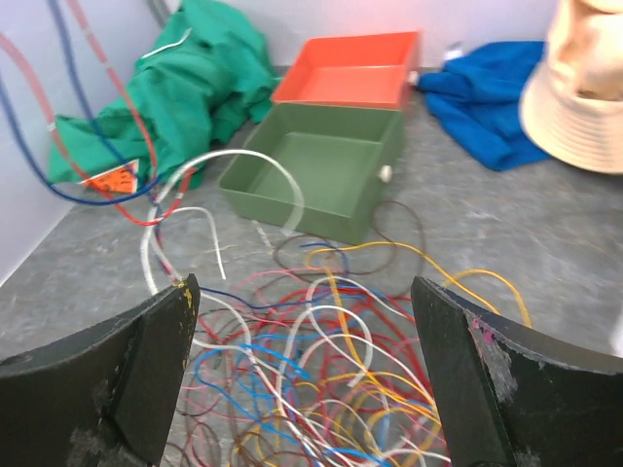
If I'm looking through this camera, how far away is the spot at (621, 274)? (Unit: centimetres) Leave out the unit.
36.5
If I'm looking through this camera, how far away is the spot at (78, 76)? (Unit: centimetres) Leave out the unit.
68.9
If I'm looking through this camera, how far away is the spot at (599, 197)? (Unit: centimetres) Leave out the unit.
42.1
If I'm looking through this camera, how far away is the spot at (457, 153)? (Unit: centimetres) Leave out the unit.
51.0
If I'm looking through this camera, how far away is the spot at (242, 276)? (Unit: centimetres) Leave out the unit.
47.3
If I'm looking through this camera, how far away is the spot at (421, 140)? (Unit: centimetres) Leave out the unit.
54.0
